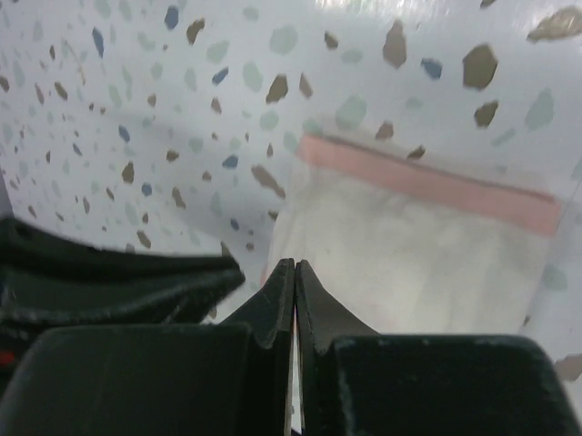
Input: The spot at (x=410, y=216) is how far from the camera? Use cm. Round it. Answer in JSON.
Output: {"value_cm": 20}
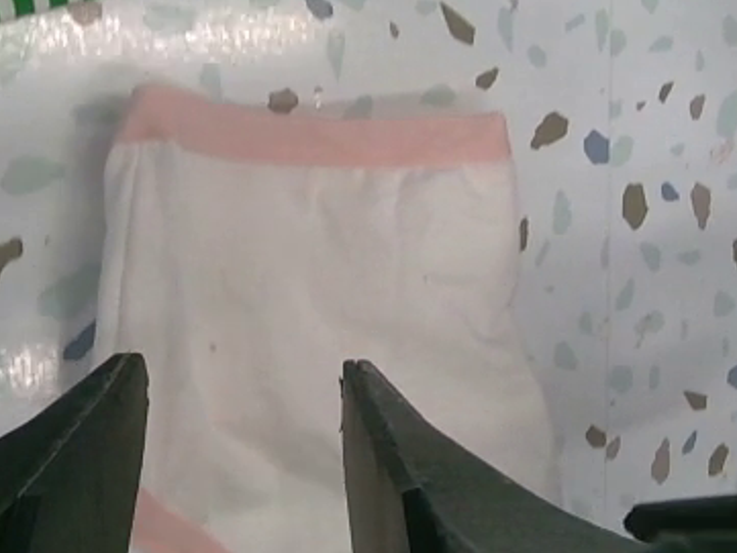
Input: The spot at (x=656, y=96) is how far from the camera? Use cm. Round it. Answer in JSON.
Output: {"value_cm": 33}
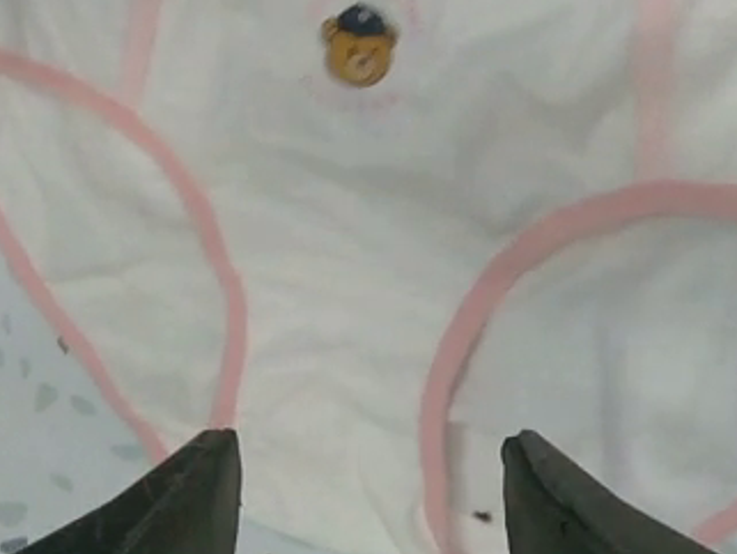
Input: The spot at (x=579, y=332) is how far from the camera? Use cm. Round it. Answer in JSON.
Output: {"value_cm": 25}
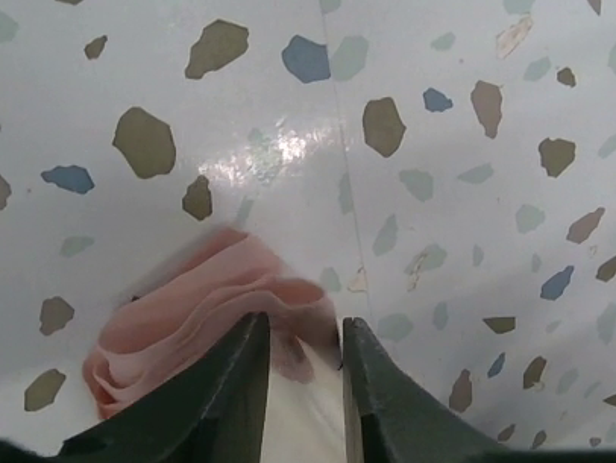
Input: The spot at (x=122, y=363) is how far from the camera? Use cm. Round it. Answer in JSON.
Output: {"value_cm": 16}
